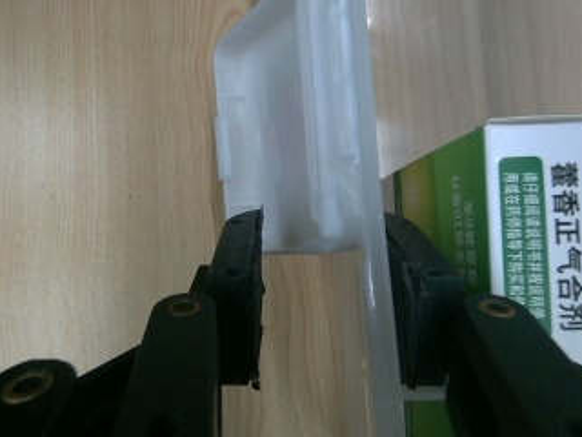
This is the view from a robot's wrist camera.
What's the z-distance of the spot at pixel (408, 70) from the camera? 17.9 centimeters
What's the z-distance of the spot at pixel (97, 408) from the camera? 6.2 centimeters
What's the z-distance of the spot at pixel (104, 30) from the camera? 17.6 centimeters
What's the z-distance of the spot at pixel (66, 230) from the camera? 17.0 centimeters
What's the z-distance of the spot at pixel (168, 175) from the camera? 17.3 centimeters
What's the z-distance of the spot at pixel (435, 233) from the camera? 9.5 centimeters
